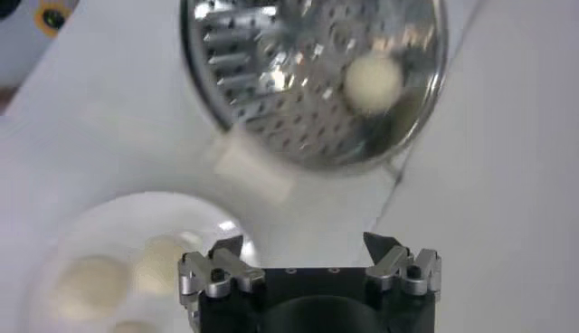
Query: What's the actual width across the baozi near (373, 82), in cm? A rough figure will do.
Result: Approx. 7 centimetres.
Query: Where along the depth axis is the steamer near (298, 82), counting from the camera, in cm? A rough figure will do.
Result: Approx. 36 centimetres.
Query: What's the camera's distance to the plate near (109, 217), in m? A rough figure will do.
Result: Approx. 0.39 metres.
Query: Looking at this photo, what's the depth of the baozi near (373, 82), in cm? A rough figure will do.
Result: Approx. 35 centimetres.
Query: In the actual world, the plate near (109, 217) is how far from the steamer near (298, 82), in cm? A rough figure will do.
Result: Approx. 30 centimetres.
